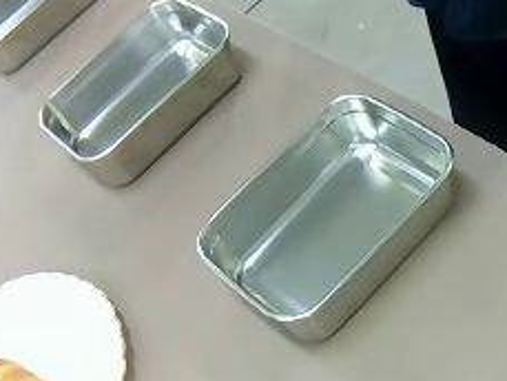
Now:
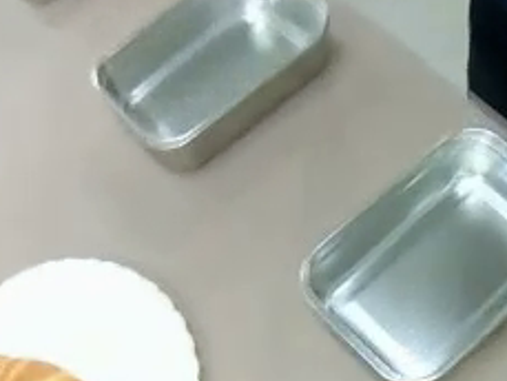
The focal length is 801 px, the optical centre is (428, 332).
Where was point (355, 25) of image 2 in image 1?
[262, 38]
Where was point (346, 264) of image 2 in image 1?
[253, 237]
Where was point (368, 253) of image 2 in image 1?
[274, 224]
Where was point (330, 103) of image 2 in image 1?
[244, 107]
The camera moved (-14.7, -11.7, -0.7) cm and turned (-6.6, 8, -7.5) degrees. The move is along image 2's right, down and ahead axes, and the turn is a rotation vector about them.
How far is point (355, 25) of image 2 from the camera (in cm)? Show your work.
Match in image 1: (262, 38)
Lens distortion: too large to triangulate
Depth ≈ 67.4 cm
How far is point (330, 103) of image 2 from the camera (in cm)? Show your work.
Match in image 1: (244, 107)
Lens distortion: too large to triangulate
Depth ≈ 64.9 cm
